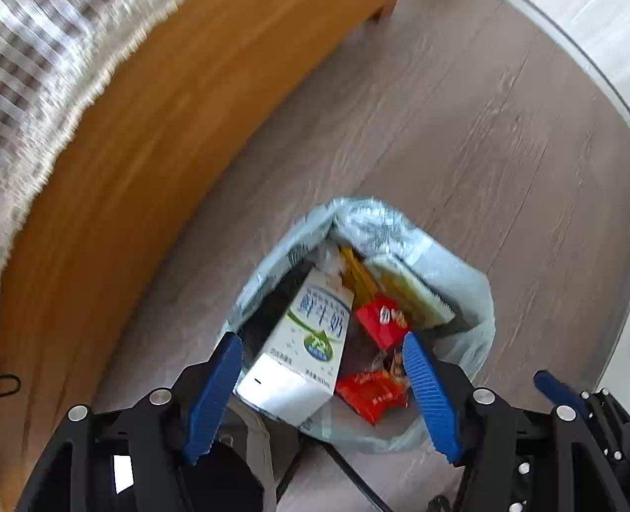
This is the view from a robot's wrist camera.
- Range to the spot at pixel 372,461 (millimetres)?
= 487
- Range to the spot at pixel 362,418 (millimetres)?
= 345
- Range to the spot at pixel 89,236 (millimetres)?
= 230
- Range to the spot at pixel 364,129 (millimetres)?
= 515
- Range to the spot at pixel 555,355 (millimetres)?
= 503
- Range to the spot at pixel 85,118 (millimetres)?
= 145
